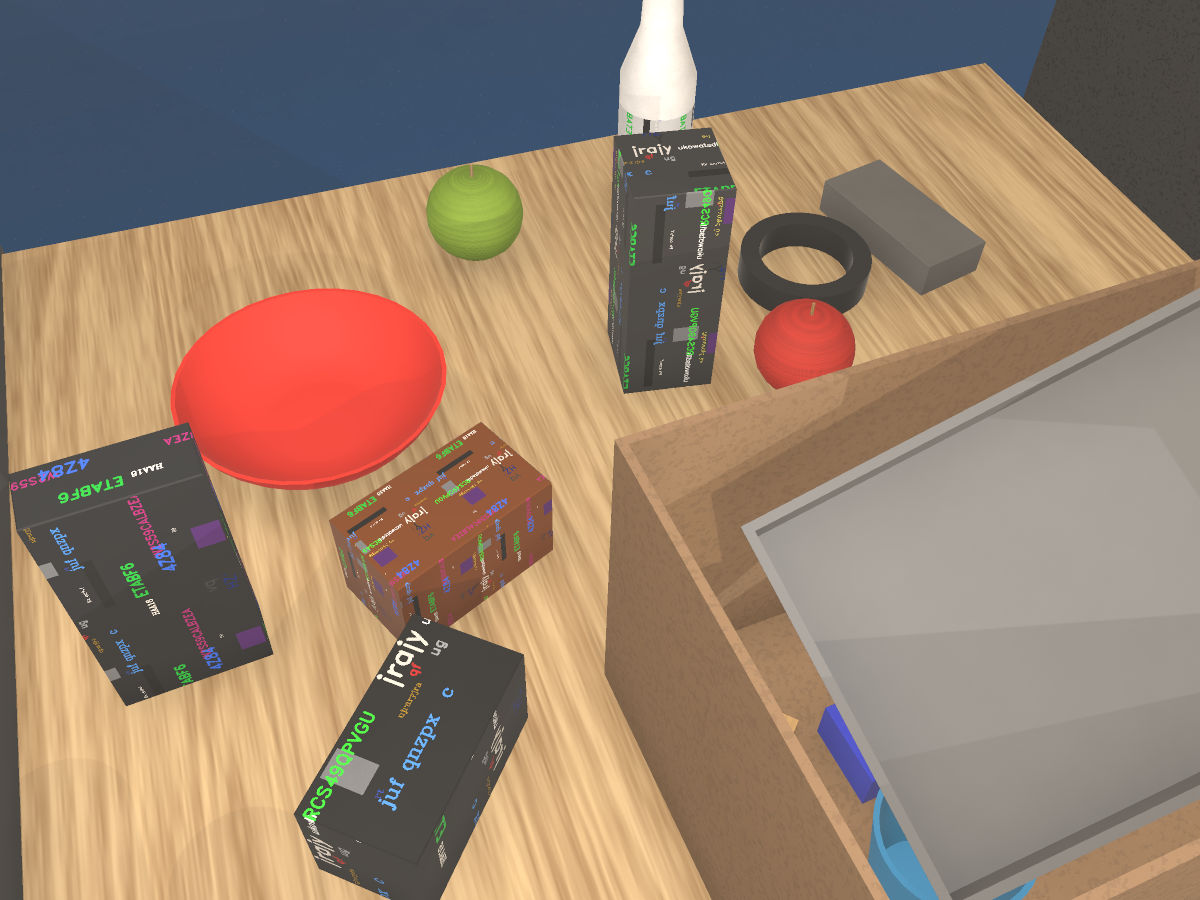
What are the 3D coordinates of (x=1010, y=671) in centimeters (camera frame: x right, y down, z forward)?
(19.5, 10.5, 54.2)

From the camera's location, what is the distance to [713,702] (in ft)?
1.66

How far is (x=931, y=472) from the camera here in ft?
1.86

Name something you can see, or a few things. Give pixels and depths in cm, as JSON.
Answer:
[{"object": "box", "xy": [416, 762], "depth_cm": 58.0}]

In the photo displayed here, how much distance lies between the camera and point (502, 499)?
0.69 meters

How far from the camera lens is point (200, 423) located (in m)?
0.79

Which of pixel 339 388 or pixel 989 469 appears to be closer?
pixel 989 469

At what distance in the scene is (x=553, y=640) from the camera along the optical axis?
0.71 meters

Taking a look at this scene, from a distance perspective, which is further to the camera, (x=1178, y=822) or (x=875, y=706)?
(x=1178, y=822)

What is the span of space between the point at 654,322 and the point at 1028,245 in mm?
381

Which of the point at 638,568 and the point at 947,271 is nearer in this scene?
the point at 638,568

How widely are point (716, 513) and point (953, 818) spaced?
188 millimetres

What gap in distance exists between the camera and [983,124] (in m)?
1.09

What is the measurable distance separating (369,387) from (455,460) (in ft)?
0.54

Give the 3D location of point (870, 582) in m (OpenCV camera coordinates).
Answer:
(0.133, 0.065, 0.561)

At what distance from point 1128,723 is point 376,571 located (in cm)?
40.3

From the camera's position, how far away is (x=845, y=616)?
22.06 inches

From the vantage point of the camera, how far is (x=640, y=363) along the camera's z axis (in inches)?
32.65
